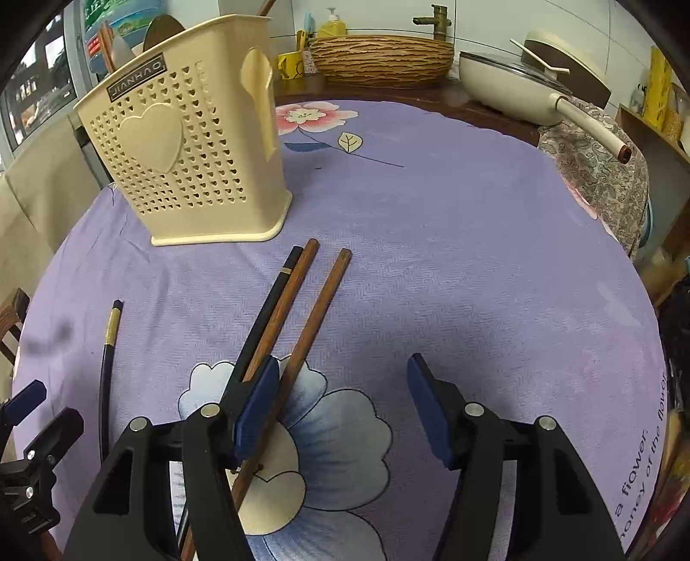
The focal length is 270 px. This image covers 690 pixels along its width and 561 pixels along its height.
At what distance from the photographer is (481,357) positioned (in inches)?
4.79

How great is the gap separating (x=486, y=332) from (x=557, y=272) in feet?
0.270

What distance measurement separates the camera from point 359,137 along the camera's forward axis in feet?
0.928

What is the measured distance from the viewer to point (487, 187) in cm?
20.6

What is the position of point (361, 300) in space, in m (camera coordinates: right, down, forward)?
(0.009, 0.006, 0.150)

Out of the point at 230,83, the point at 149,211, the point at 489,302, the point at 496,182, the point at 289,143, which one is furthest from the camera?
the point at 289,143

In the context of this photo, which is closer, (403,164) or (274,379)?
(274,379)

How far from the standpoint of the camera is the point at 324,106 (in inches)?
14.86

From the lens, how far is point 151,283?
0.551 ft

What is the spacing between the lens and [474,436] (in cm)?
6.2

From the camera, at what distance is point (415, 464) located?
97 mm

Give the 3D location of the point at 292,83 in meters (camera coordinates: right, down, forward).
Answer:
(-0.156, -0.618, 0.603)

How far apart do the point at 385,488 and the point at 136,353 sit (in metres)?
0.169

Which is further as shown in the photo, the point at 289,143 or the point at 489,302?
the point at 289,143

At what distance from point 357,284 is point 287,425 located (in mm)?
88

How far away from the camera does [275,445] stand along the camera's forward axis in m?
0.106

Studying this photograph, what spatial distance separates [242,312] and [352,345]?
0.227 ft

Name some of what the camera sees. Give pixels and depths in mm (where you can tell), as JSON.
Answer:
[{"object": "pan", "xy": [518, 86]}, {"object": "brown chopstick", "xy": [287, 302], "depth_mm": 147}]
